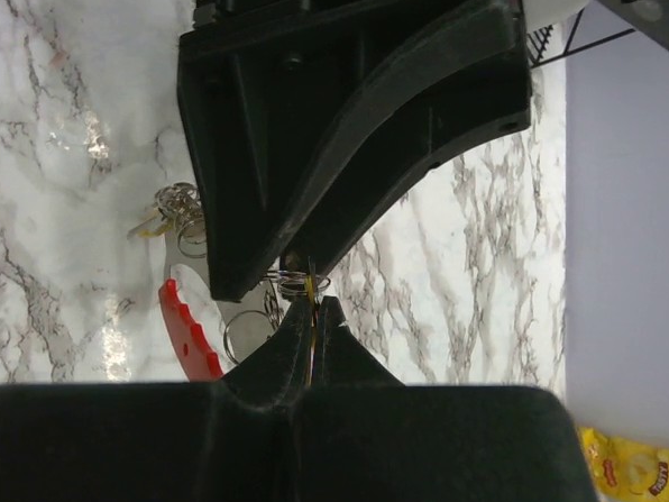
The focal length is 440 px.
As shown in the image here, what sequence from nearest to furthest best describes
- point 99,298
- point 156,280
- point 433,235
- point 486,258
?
1. point 99,298
2. point 156,280
3. point 433,235
4. point 486,258

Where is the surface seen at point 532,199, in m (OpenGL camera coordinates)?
(0.259, 0.068, -0.572)

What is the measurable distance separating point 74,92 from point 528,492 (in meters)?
0.315

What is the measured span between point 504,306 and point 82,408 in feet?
1.828

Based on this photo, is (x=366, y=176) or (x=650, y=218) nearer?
(x=366, y=176)

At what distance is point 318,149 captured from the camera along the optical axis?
0.412 feet

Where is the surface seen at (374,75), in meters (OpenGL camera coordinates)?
(0.010, 0.044, -0.111)

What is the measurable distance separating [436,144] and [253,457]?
5.37 inches

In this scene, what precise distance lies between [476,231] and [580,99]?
287 mm

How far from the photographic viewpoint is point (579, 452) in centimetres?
3.2

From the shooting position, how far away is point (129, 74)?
285 millimetres

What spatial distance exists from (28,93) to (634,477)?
2.395ft

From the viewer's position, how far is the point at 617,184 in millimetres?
577

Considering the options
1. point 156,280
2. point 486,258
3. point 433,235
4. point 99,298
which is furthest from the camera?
point 486,258

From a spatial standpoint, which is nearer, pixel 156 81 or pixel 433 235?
pixel 156 81

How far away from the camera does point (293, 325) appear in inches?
4.56

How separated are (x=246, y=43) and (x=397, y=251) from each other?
32.2 cm

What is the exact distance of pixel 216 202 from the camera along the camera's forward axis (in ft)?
0.494

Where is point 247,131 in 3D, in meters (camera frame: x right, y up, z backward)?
(-0.027, 0.037, -0.137)

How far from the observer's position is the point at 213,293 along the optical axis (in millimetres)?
152

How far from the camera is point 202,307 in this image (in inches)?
12.48

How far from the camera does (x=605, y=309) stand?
0.595m

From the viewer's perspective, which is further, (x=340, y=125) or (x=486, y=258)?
(x=486, y=258)
